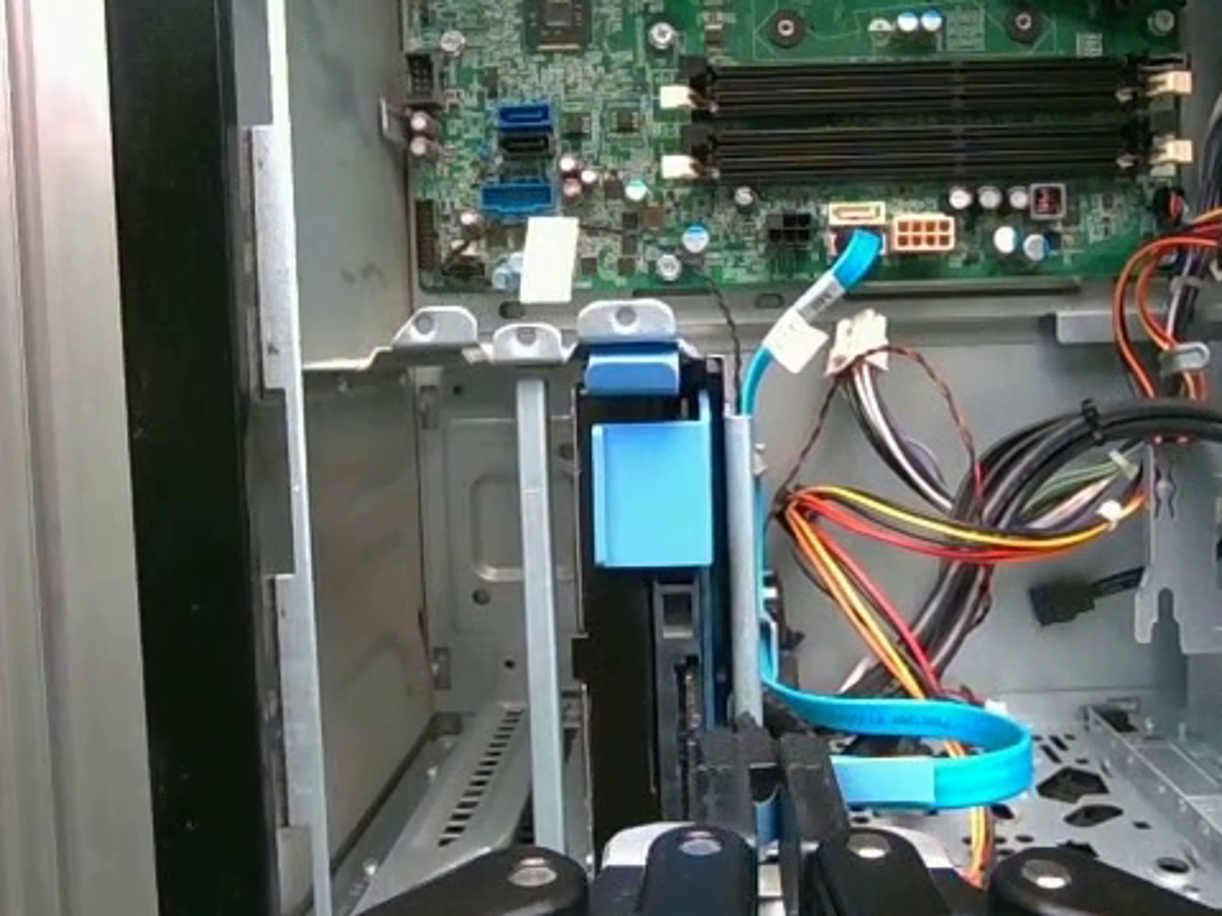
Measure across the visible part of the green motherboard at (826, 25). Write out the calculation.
True size ≈ 24.6 cm
Edge pixels: (406, 29), (1176, 22)
Size in pixels = √((1176 - 406)² + (29 - 22)²) = 770 px
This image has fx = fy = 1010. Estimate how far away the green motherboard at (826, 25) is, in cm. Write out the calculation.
Distance from the camera = focal length × true size / size in pixels = 1010 × 24.6 / 770 = 32.3 cm
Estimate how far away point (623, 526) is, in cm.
18.4
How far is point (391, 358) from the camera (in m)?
0.188
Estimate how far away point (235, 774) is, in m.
0.169
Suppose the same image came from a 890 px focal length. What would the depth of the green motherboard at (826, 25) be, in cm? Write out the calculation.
Distance from the camera = focal length × true size / size in pixels = 890 × 24.6 / 770 = 28.4 cm
